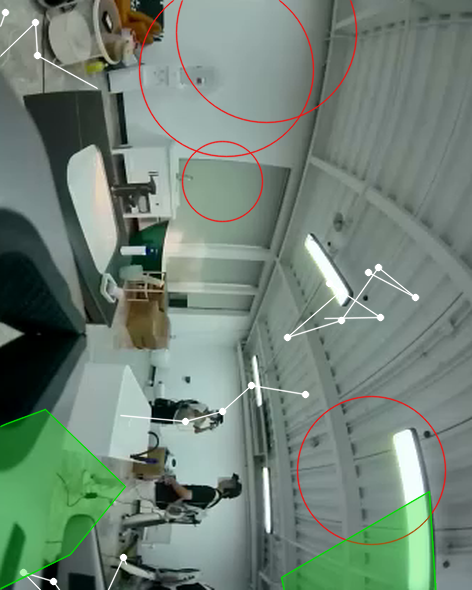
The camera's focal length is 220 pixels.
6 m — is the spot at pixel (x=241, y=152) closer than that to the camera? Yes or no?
Yes

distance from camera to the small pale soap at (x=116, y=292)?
Approximately 0.74 m

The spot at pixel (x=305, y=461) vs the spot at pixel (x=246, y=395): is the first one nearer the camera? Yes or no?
Yes

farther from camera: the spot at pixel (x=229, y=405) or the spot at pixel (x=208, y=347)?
The spot at pixel (x=208, y=347)

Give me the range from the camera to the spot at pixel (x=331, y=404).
Approximately 2.18 m

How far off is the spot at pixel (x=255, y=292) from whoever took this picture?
Approximately 4.76 m

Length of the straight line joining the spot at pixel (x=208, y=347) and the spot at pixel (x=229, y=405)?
Approximately 1.64 m

